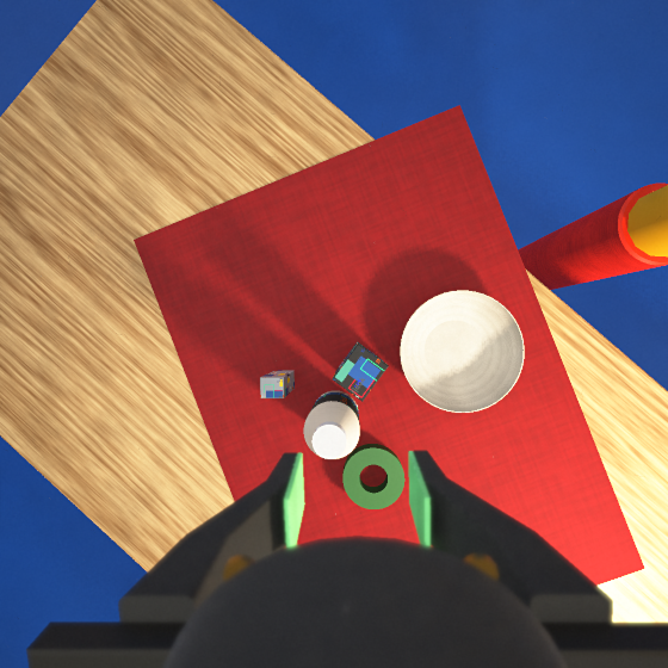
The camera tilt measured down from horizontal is 87 degrees.
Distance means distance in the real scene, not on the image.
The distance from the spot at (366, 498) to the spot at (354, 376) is 16 cm.
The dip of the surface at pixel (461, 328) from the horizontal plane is 0 degrees.
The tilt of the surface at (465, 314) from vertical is 63 degrees.
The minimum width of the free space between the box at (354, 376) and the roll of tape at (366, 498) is 7 cm.
